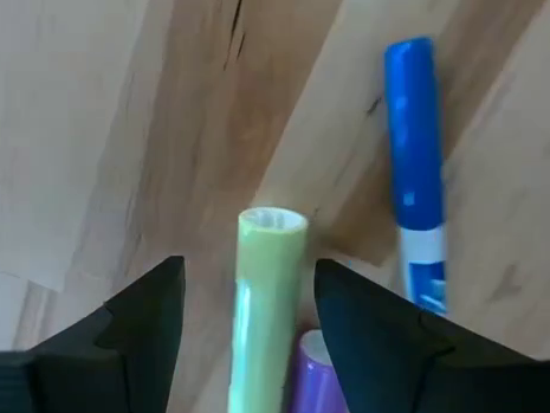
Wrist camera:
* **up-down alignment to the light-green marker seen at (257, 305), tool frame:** down: 0.004 m
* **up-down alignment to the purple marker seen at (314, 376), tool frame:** down: 0.030 m
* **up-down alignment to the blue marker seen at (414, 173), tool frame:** up: 0.033 m
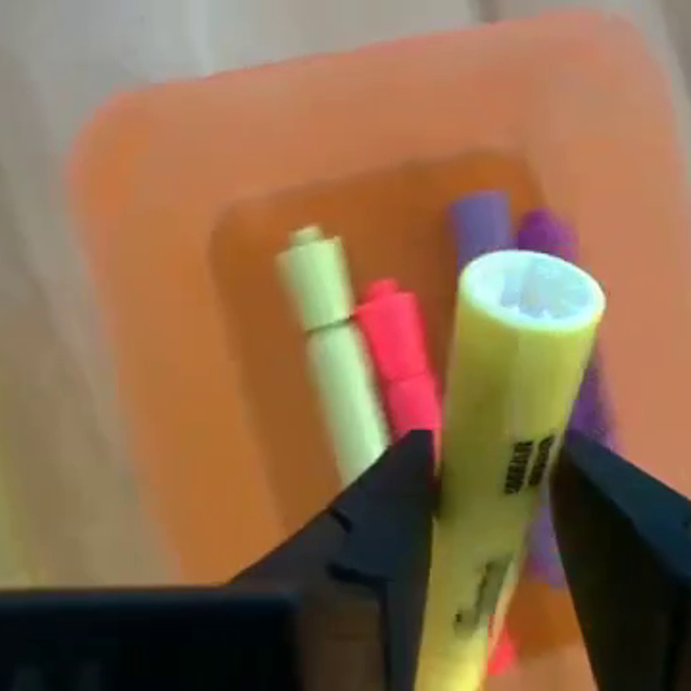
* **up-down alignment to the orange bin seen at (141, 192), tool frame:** up: 0.034 m
